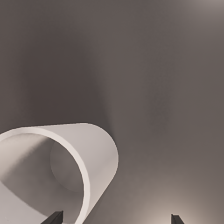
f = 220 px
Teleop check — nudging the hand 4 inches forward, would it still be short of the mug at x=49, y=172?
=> no
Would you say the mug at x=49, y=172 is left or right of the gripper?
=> left
